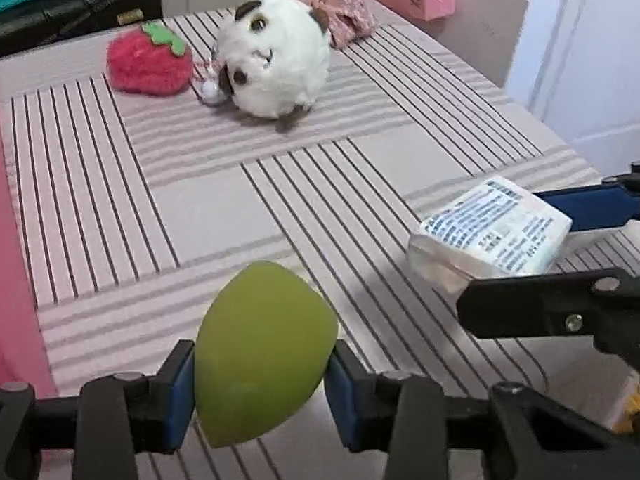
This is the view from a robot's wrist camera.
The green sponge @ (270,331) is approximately 4.8 centimetres in width.
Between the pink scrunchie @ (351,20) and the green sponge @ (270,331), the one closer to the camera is the green sponge.
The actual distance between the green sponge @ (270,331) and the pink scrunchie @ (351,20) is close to 32.8 centimetres.
